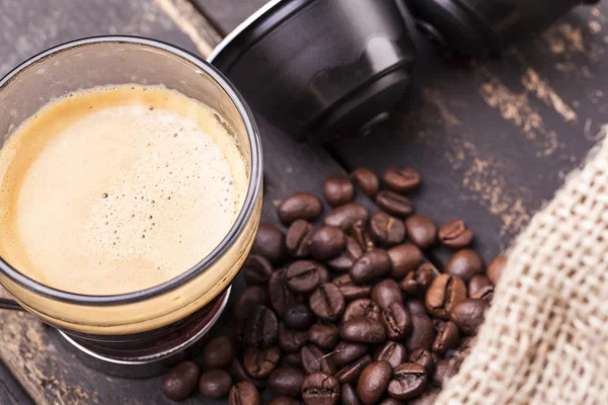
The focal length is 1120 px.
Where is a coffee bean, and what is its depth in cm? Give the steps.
Location: (445, 295)
Endpoints: (432, 314), (458, 276)
Span in pixels = √((458 - 432)² + (314 - 276)²) = 46 px
Actual span ≈ 1.1 cm
Distance from the camera = focal length × actual span / span in pixels = 1120 × 1.1 / 46 = 26.8 cm
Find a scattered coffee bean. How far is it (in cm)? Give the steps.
Location: (347, 216)
Endpoints: (323, 222), (368, 210)
Span in pixels = √((368 - 323)² + (222 - 210)²) = 47 px
Actual span ≈ 1.2 cm
Distance from the camera = focal length × actual span / span in pixels = 1120 × 1.2 / 47 = 28.6 cm
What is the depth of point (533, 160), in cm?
29.1
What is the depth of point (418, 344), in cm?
26.2
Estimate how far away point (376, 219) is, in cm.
27.9
